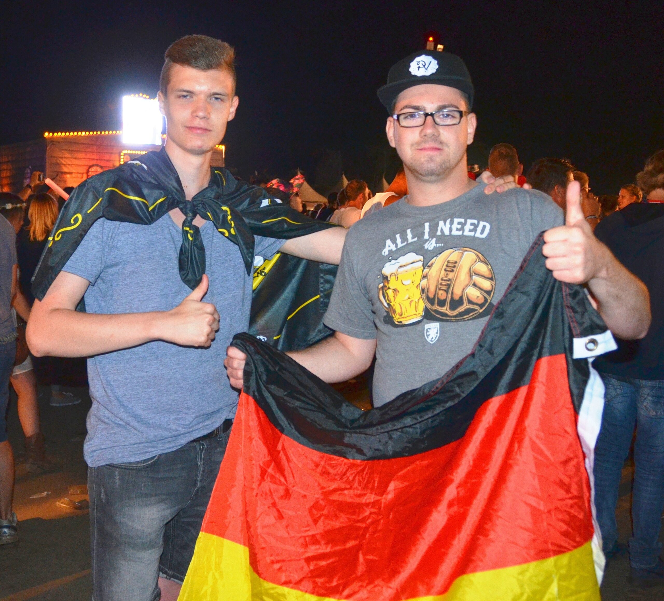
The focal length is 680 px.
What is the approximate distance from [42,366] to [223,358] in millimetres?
5971

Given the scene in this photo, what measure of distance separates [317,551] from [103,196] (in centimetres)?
141

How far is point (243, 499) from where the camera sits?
2.35m

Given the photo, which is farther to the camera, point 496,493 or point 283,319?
point 283,319

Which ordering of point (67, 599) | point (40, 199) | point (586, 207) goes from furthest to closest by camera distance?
1. point (40, 199)
2. point (586, 207)
3. point (67, 599)

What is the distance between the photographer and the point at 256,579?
90.5 inches

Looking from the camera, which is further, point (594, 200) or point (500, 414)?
point (594, 200)

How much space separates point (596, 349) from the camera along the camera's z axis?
2.05m

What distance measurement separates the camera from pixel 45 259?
229cm

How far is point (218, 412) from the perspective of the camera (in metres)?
2.54

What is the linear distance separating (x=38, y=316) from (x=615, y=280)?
1831mm

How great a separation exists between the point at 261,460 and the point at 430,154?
1235mm

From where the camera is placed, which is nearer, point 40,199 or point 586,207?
point 586,207

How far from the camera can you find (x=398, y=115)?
2.51 meters

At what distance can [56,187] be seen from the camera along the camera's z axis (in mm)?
2920

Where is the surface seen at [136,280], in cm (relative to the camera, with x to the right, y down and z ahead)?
(-68, -7, 235)

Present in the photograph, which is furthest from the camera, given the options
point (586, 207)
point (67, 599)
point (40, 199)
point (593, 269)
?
point (40, 199)

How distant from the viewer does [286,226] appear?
2.78m

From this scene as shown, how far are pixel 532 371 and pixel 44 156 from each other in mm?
24969

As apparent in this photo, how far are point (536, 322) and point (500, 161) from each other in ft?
11.4

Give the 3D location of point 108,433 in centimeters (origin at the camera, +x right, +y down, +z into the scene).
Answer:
(-77, 46, 234)

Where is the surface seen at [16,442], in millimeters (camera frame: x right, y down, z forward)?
(-3073, 1387, 6633)

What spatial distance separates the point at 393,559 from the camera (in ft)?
7.29
